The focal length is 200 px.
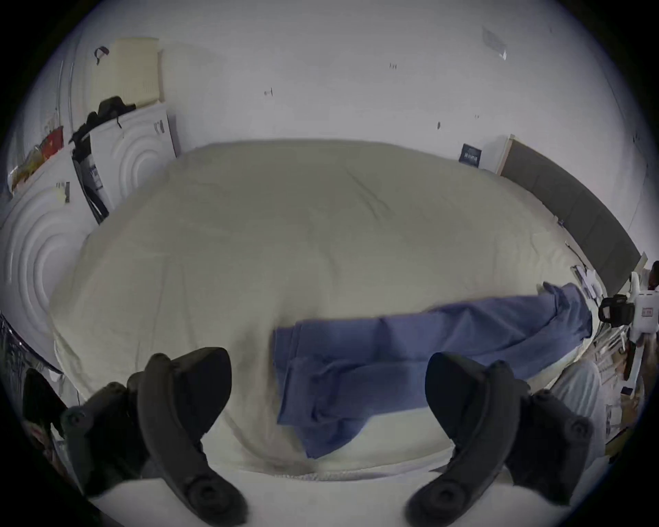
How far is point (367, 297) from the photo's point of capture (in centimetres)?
23.4

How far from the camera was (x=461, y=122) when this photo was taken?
802 millimetres

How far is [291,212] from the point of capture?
0.345 metres

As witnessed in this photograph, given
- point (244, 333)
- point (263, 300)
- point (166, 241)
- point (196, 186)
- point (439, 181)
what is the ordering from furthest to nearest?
point (439, 181) > point (196, 186) > point (166, 241) > point (263, 300) > point (244, 333)

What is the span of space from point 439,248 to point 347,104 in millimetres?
961

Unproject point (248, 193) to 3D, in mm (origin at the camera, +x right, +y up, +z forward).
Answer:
(-182, 158, 393)

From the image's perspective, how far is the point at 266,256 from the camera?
0.268 m

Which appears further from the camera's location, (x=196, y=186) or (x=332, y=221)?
(x=196, y=186)

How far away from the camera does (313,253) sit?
0.278 m

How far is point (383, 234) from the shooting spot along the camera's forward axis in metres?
0.317

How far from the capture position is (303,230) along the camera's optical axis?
0.310m

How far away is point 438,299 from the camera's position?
0.236 meters

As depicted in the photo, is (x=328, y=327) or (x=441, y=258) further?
(x=441, y=258)

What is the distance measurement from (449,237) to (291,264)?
0.969 feet

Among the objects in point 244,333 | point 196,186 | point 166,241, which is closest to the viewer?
point 244,333

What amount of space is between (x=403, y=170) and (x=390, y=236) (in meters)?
0.393

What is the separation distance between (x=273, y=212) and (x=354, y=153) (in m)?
0.505

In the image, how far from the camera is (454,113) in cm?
76.8

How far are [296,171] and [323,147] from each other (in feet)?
1.150

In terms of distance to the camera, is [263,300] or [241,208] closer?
[263,300]

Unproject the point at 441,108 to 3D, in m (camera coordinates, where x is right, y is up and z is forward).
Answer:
(0.643, 0.902, 0.765)

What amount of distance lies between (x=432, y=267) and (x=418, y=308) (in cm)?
8.5

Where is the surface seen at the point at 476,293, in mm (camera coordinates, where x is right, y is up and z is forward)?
(227, -45, 245)
